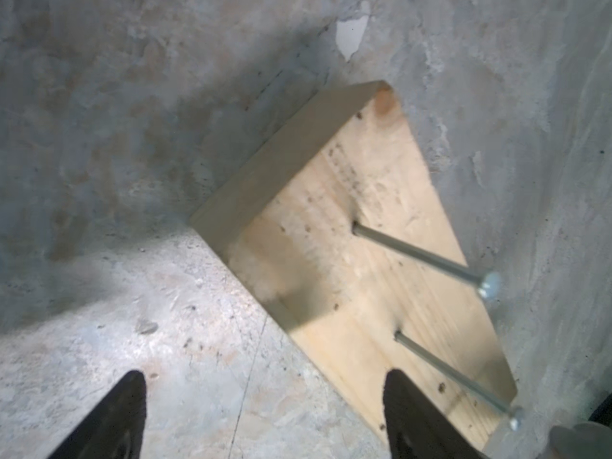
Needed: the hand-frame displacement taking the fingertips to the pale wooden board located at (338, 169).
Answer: Right by 2.4 cm, then up by 4.9 cm, then forward by 3.5 cm.
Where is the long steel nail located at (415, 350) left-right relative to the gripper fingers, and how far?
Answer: Right by 6.3 cm.
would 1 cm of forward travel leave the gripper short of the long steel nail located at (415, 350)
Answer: Yes.
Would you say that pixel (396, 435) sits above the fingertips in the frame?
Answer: No.
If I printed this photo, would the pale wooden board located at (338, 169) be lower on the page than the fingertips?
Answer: No.
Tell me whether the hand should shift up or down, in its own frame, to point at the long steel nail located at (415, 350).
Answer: Down.
